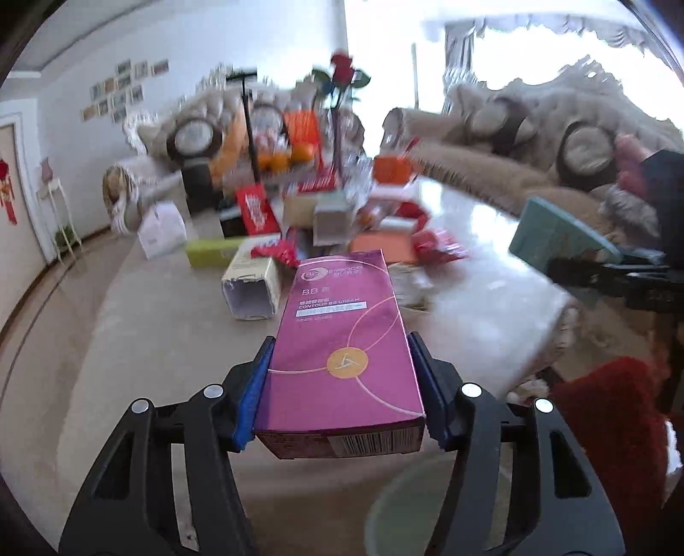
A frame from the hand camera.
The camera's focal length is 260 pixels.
camera to the magenta BB cream box at (342,342) distance pls
In inches, please.
4.0 in
The open cream carton at (252,287) — depth (inches)?
9.1 in
The spot at (384,129) and the spot at (501,147): which of them is farther from the lens?
the spot at (384,129)
how far apart the spot at (384,129) and the magenta BB cream box at (342,342)
In inches, please.
68.9 in
Does the spot at (464,134) appear deeper in the image than the spot at (331,316)? (yes/no)
yes
How far is the spot at (309,478) from me, looking through this camera (inches)?
5.3 in
